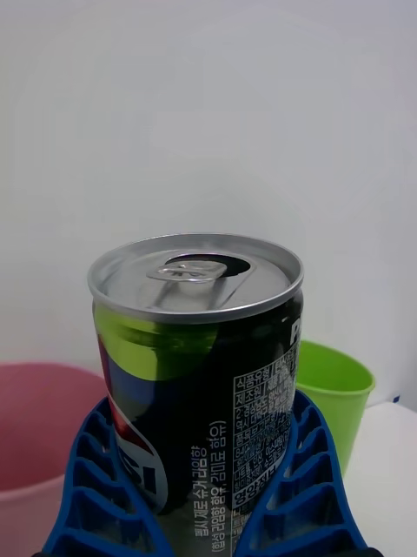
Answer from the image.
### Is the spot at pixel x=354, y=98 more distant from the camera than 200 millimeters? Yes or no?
yes

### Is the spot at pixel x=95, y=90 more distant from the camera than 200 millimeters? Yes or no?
yes

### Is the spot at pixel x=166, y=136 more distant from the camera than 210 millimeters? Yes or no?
yes

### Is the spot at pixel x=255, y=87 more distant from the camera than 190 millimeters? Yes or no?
yes

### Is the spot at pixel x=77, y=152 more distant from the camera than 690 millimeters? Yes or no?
no

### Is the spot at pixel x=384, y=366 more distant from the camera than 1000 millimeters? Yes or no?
no

